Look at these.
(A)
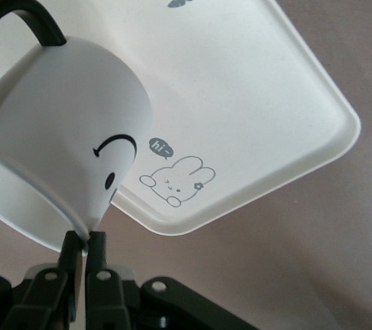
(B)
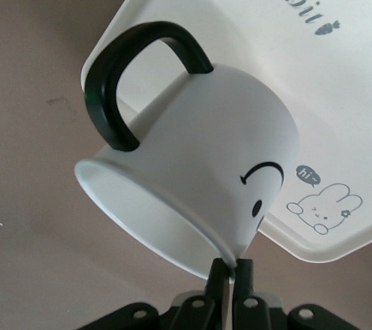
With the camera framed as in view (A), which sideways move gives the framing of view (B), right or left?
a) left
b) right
a) left
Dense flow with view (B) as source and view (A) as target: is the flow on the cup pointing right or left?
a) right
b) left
b) left
